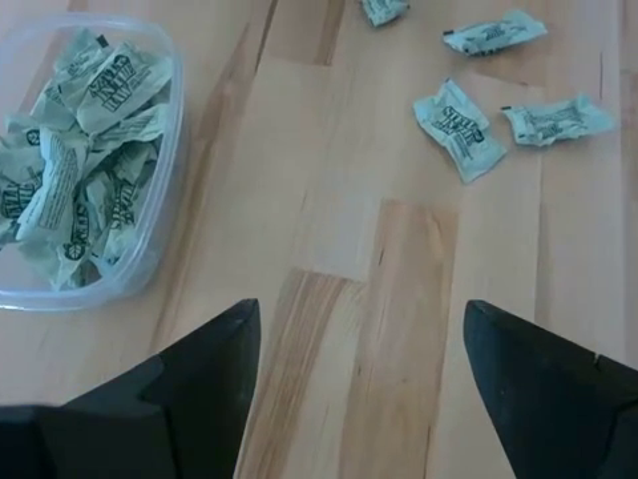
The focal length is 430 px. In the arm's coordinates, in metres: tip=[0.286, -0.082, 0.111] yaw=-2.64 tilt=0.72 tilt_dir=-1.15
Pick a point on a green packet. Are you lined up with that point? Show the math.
Green packet: pixel (449, 117)
Where the gripper would land if lowered straight down: (330, 362)
Gap right in the image ≈ 0.068 m
Gap up in the image ≈ 0.136 m
Image right, in the arm's axes = (cos(yaw), sin(yaw)) = (cos(-2.64), sin(-2.64)) = (-0.877, -0.481)
Image up, in the arm's axes = (-sin(yaw), cos(yaw)) = (0.481, -0.877)
Move = gap right * image right + gap up * image up = 0.068 * (-0.877, -0.481) + 0.136 * (0.481, -0.877) = (0.006, -0.152) m
New position = tip + move = (0.286, -0.082) + (0.006, -0.152) = (0.292, -0.234) m
Length of the move = sqrt(0.006^2 + (-0.152)^2) = 0.152 m
Lined up (within 0.02 m)? 0.152 >= 0.02, so no
